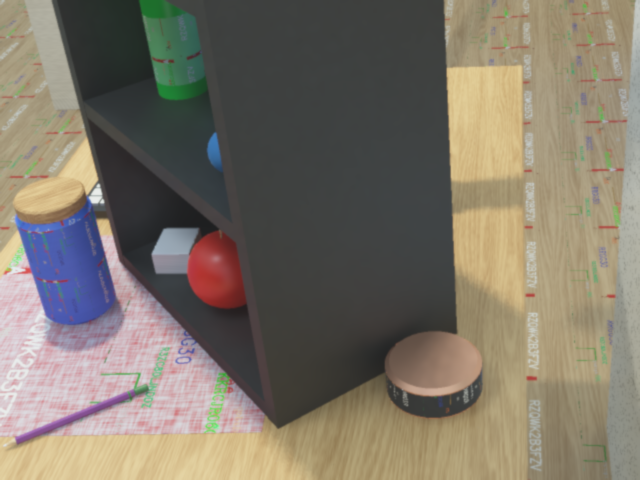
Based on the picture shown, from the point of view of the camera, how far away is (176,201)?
111.9cm

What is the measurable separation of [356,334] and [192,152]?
0.708 feet

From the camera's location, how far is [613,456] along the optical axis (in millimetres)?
1695

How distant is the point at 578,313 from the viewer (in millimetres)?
2103

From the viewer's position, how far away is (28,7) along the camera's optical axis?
120.20 inches

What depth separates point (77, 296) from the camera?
1015 mm

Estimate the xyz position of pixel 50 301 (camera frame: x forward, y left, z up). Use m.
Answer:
(1.021, 0.273, -0.062)

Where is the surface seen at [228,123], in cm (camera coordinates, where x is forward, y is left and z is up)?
(71.9, 6.5, 8.3)

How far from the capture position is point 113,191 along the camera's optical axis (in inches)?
42.11

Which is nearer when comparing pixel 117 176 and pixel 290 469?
pixel 290 469

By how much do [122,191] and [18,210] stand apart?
133 millimetres

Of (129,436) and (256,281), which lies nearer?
(256,281)

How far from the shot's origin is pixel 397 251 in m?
0.870

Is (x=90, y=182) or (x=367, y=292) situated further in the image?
(x=90, y=182)

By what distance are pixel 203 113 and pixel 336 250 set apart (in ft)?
0.715

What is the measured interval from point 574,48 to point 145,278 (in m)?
2.465

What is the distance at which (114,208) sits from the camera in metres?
1.079
